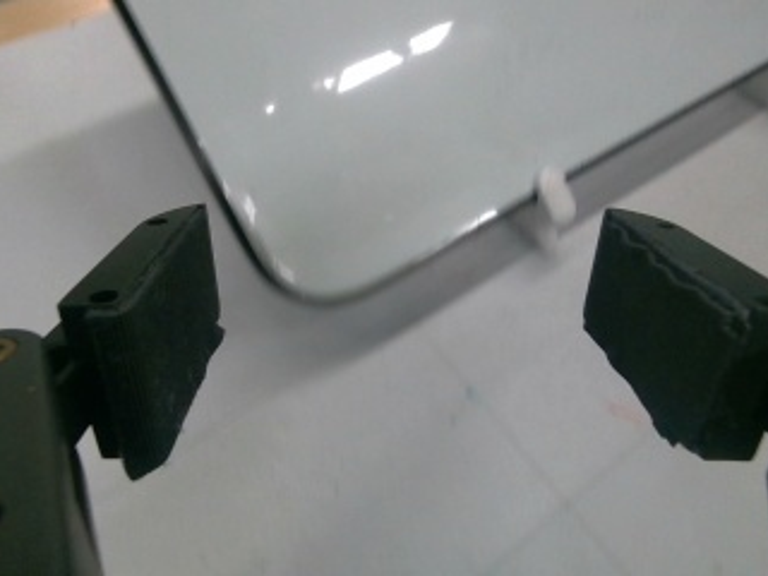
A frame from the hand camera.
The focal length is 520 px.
The small white clip located at (x=553, y=195) is approximately 1.5 centimetres in width.
